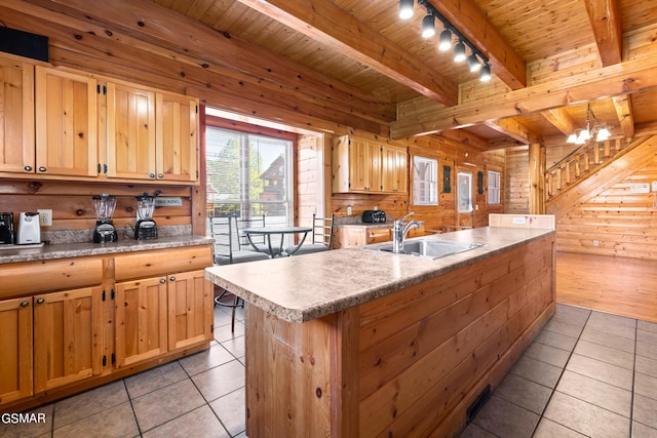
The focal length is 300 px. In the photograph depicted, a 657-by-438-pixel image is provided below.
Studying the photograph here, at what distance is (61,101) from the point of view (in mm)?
2035

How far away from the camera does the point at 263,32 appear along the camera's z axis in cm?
307

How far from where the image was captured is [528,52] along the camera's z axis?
3350 mm

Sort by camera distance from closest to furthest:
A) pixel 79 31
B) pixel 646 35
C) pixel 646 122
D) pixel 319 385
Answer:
pixel 319 385 → pixel 79 31 → pixel 646 35 → pixel 646 122

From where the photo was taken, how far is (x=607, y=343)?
260cm

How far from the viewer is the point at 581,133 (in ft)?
15.2

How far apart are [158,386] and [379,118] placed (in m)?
4.41

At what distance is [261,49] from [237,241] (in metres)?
2.34

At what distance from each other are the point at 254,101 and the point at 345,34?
1.28m

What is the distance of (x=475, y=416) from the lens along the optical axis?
5.65 feet

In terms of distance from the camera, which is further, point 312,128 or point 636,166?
point 636,166

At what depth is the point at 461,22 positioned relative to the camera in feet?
7.77

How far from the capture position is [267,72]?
11.3ft

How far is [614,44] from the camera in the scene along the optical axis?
2.66 m

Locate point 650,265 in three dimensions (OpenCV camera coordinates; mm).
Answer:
(6156, 884, 5691)

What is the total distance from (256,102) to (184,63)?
0.79 meters

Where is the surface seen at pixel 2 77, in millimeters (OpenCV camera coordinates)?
(-2038, -886, 1860)

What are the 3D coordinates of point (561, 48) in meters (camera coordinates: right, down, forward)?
(2.54, -1.86, 3.25)

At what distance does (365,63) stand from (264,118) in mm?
1288

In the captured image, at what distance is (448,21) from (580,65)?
6.35 ft

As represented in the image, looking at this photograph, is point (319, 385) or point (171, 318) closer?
point (319, 385)

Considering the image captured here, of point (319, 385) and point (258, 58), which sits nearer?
point (319, 385)

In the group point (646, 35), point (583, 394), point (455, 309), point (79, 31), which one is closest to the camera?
point (455, 309)
